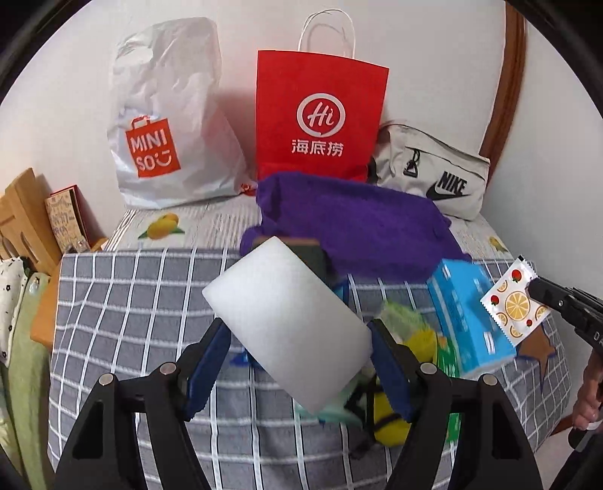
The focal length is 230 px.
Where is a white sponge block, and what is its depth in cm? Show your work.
Position in the image: (302, 334)
Opposite edges: (254, 357), (327, 287)
Size in pixels = sqrt((327 - 254)^2 + (357 - 287)^2) = 101 px
Actual size: about 4.7 cm
Distance from the camera = focal length * actual size / size in pixels = 230 * 4.7 / 101 = 10.7 cm
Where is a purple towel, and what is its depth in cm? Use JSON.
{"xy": [386, 233], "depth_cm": 37.9}
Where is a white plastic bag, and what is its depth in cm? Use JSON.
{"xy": [174, 145], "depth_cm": 27.2}
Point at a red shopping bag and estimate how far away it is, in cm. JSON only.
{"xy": [319, 106], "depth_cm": 33.3}
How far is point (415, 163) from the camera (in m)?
0.412
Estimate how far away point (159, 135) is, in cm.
25.2
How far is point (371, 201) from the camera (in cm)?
43.5
